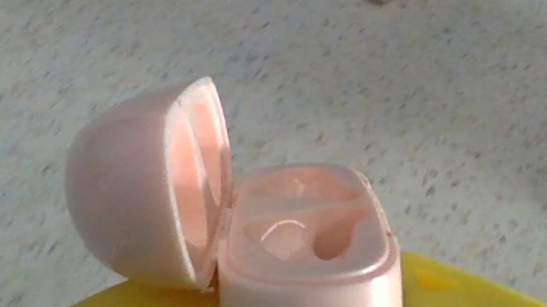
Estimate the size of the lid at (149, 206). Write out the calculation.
True size ≈ 2.1 cm
Edges: (149, 93), (149, 283)
Size in pixels = 283 - 93 = 190 px
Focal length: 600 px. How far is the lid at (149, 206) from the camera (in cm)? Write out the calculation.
Depth = focal length × true size / size in pixels = 600 × 2.1 / 190 = 6.6 cm
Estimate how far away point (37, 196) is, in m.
0.246
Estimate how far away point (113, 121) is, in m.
0.065
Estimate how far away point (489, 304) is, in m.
0.069
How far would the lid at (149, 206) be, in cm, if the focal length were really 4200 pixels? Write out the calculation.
Depth = focal length × true size / size in pixels = 4200 × 2.1 / 190 = 46.4 cm
